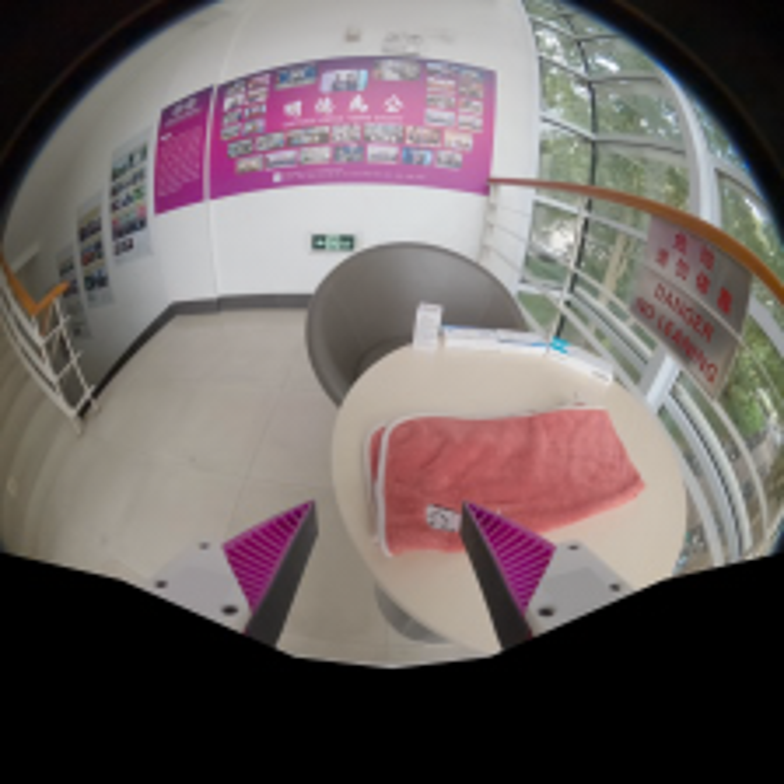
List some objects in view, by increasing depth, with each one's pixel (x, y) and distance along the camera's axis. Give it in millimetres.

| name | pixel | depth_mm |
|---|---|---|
| red towel | [547, 470] | 320 |
| small white box | [428, 320] | 522 |
| white toothpaste box | [561, 351] | 558 |
| white toothpaste box | [463, 337] | 571 |
| white toothpaste box | [509, 341] | 575 |
| gray chair | [362, 313] | 1084 |
| green exit sign | [320, 243] | 2126 |

